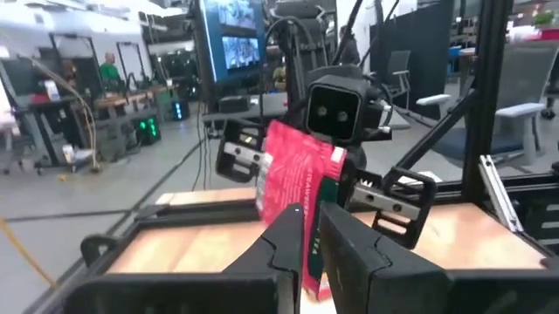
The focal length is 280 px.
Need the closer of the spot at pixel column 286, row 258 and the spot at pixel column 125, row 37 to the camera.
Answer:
spot at pixel column 286, row 258
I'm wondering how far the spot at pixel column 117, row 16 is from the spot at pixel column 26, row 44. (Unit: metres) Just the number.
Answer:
1.22
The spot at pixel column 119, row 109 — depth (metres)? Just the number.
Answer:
3.91
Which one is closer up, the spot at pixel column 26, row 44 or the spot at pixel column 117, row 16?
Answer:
spot at pixel column 26, row 44
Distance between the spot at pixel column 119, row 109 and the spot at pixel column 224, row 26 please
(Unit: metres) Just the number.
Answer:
3.51
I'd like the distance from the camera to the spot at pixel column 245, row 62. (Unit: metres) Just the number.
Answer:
1.26
